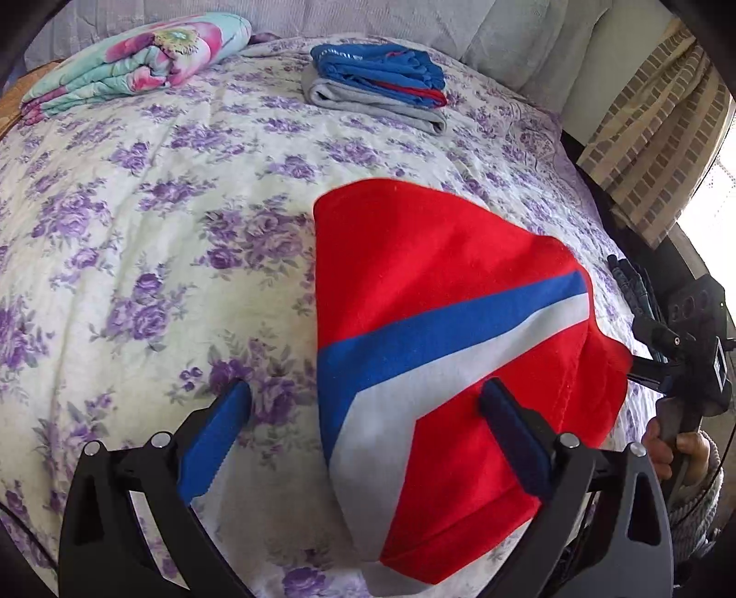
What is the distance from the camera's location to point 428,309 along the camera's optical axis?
0.363 feet

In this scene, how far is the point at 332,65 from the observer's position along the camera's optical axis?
0.960 feet

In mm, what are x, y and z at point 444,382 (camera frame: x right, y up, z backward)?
(29, -29, -98)

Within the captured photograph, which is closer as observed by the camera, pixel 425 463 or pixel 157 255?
pixel 425 463

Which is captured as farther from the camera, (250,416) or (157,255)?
(157,255)

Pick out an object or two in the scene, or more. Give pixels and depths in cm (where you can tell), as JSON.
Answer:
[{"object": "bed", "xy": [138, 221], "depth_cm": 13.6}, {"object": "rolled floral quilt", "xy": [138, 55]}, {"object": "red pants", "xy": [436, 322], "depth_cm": 10.8}]

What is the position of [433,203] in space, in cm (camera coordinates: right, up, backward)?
(3.5, 5.1, -13.6)

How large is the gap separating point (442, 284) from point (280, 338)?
0.077 meters

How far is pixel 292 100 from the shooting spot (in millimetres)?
323

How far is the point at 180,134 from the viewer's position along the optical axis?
0.647 ft

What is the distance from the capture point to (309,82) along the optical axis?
33.2cm

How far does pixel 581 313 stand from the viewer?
0.127 meters

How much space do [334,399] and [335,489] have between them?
3.6cm

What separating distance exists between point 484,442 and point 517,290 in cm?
7.3

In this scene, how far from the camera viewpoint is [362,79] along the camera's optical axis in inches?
12.64

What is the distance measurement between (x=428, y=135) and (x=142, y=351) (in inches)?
18.17

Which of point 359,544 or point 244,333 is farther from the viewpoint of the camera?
point 244,333

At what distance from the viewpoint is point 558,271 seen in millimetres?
138
